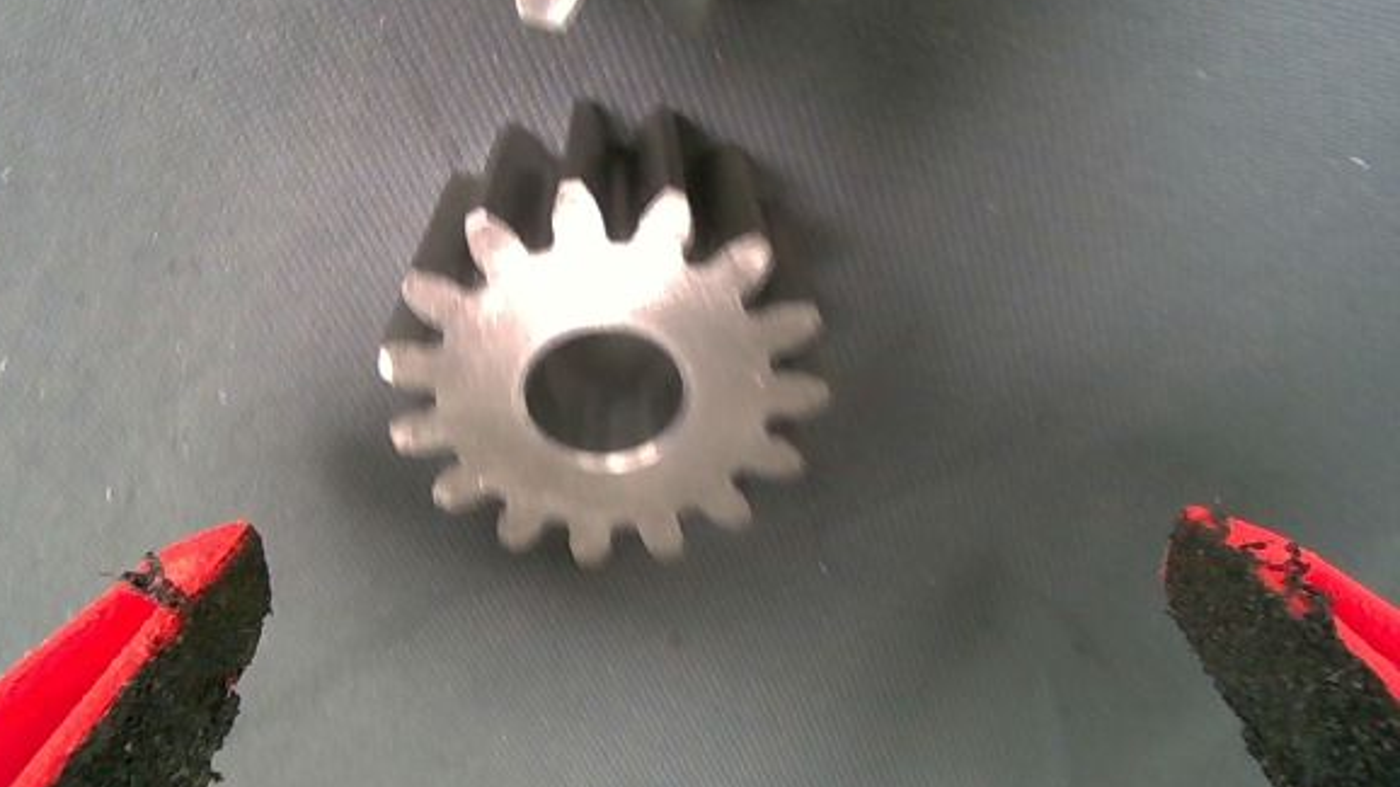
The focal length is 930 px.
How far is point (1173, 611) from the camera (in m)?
0.095
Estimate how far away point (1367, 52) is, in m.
0.097
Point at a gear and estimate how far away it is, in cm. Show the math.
Position in the image: (589, 352)
Opposite edges: (497, 149), (682, 539)
Apparent size = √((682 − 497)² + (539 − 149)²) = 432 px
Physical size ≈ 4.4 cm
Depth = focal length × physical size / apparent size = 930 × 4.4 / 432 = 9.5 cm
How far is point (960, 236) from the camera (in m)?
0.108
